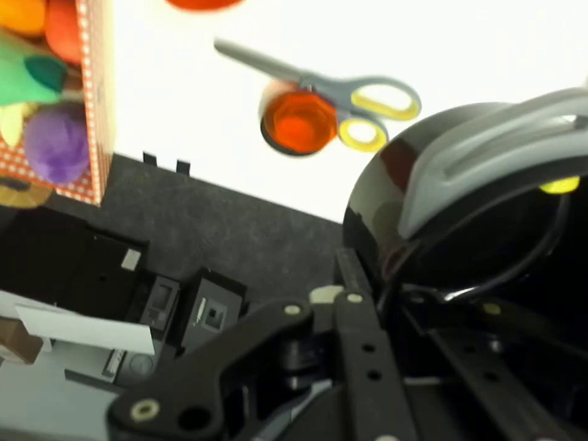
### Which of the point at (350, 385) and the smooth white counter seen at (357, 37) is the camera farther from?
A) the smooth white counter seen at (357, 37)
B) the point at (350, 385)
A) the smooth white counter seen at (357, 37)

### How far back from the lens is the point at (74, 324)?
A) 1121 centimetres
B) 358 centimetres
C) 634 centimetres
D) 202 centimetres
D) 202 centimetres

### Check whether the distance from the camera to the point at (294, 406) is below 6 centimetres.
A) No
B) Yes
A) No

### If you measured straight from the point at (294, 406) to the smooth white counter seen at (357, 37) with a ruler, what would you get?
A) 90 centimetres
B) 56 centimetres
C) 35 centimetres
C) 35 centimetres

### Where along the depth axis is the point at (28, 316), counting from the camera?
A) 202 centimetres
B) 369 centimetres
A) 202 centimetres

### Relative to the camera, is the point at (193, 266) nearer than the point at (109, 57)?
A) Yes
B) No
B) No

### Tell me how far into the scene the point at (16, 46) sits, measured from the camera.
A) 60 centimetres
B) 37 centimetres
B) 37 centimetres

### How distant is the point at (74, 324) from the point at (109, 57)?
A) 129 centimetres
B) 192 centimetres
B) 192 centimetres

